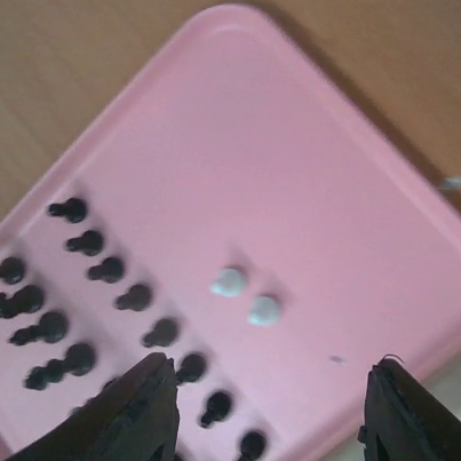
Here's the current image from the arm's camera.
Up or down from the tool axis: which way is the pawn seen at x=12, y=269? down
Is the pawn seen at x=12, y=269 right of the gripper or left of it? left
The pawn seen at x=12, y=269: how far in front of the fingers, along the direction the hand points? 164 mm
